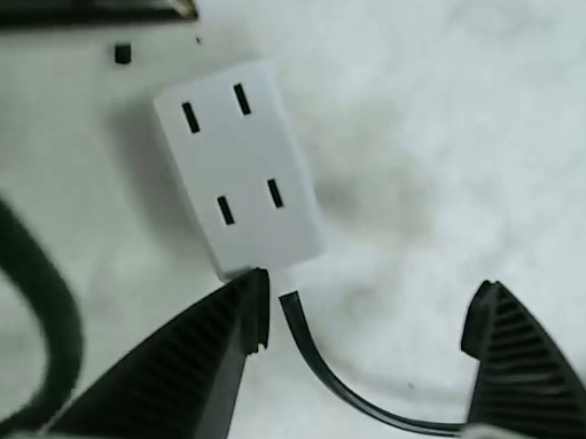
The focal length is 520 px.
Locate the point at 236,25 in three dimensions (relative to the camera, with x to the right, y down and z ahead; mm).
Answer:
(-14, -49, 132)

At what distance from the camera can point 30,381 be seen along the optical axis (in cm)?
14.4

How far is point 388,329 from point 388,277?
1.5cm

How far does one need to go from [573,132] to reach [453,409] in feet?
0.273

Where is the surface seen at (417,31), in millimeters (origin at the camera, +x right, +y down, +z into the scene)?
(32, -48, 133)

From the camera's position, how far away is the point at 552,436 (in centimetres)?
8.0

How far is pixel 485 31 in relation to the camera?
0.134m

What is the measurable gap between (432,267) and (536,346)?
0.045 metres

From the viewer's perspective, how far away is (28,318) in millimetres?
141

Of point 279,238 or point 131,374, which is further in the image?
point 279,238

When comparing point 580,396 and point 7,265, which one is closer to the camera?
point 580,396

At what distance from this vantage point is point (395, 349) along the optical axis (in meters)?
0.147

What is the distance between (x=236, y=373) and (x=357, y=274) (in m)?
0.047

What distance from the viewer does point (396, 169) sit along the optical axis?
13.9 cm

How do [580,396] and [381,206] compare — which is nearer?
[580,396]

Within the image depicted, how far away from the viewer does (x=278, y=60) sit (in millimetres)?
133

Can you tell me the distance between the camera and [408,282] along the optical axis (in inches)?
5.66

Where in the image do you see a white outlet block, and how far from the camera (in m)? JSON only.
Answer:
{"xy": [240, 167], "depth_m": 0.116}
